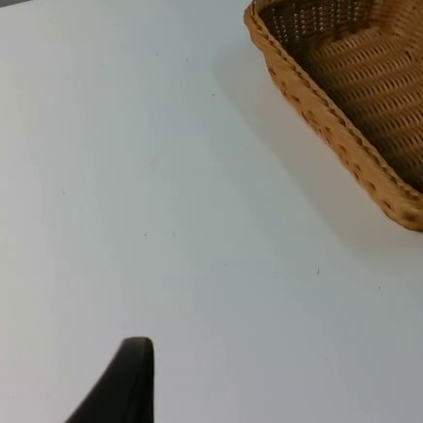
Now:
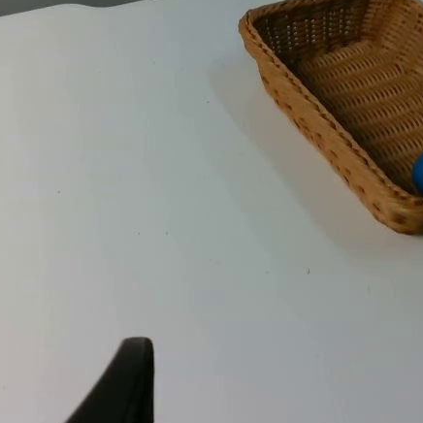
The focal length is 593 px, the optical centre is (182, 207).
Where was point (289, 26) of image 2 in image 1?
[296, 14]
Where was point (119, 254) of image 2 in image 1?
[126, 257]
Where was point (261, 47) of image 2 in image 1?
[267, 38]
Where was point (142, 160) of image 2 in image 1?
[147, 158]
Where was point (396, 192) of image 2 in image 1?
[407, 192]
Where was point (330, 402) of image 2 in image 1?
[340, 407]
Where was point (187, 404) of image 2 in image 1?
[197, 411]
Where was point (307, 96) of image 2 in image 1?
[315, 90]
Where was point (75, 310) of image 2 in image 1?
[82, 316]
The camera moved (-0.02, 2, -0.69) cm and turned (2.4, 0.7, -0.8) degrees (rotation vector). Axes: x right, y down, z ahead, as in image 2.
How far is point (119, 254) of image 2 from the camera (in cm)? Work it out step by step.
In image 1: (126, 257)
Lens distortion: small
Corrected for the turn = (126, 257) rotated by (-2.4, -0.7, 0.8) degrees = (118, 281)
Parallax in y = 281 - 254 = 27 px
Pixels from centre = 281 - 207 = 74 px
Depth = (focal length · move down - pixels from centre · move ahead) / parallax = (593 · 2 - 74 · (-0.69)) / 27 = (1186 - (-51.06)) / 27 = 1237.06 / 27 = 45.8 cm
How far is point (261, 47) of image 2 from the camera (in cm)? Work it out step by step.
In image 1: (267, 38)
Lens distortion: small
Corrected for the turn = (267, 38) rotated by (-2.4, -0.7, 0.8) degrees = (261, 66)
Parallax in y = 66 - 47 = 19 px
Pixels from centre = 66 - 207 = -141 px
Depth = (focal length · move down - pixels from centre · move ahead) / parallax = (593 · 2 - (-141) · (-0.69)) / 19 = (1186 - 97.29) / 19 = 1088.71 / 19 = 57.3 cm
